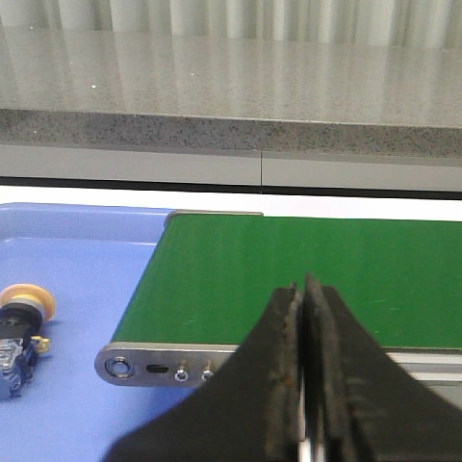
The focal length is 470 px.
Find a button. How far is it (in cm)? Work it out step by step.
Pixel: (15, 330)
Edges: (9, 398), (29, 284)
Span in pixels = √((29 − 9)² + (398 − 284)²) = 116 px
Real span ≈ 8.1 cm
Distance = focal length × real span / span in pixels = 470 × 8.1 / 116 = 32.8 cm
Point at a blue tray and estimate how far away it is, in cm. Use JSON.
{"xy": [79, 261], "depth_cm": 44.6}
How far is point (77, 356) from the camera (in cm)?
34.4
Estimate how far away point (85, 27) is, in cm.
102.4
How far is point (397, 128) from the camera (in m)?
0.561
